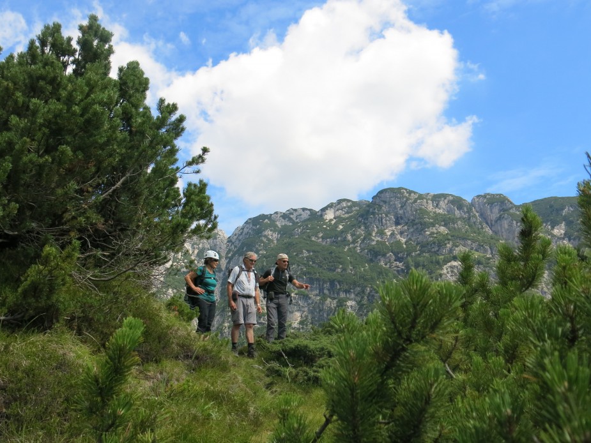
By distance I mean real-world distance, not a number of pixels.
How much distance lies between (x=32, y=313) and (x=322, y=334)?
7.24 meters

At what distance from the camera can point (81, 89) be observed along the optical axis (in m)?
5.39

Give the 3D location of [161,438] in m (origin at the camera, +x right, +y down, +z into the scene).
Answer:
(-0.93, 1.52, 2.57)

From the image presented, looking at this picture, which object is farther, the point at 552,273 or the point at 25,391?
the point at 25,391

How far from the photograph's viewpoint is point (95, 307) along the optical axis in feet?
18.7

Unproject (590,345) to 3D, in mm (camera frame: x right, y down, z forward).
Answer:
(1087, 456, 1381)

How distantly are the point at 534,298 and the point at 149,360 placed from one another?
228 inches

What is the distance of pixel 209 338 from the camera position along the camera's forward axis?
7.34 m

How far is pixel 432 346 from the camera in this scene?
1.83 metres

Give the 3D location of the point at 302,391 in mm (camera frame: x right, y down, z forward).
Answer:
(132, 3256, 7095)

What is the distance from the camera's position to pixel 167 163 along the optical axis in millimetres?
7393

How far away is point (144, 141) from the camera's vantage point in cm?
689

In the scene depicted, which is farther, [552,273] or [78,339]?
[78,339]

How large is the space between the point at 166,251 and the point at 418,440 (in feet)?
23.0

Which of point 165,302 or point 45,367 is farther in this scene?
point 165,302

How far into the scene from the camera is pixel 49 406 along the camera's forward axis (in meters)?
3.89

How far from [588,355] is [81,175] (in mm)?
6342

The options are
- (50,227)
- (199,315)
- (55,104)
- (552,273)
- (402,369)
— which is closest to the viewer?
(402,369)

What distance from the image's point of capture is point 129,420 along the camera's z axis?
2.06 metres

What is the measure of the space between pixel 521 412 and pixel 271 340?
9.38 m

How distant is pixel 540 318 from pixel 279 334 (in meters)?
9.72

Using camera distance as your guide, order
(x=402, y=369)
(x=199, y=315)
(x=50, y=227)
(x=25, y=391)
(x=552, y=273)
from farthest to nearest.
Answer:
(x=199, y=315), (x=50, y=227), (x=25, y=391), (x=552, y=273), (x=402, y=369)

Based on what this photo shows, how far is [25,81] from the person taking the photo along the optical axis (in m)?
5.74
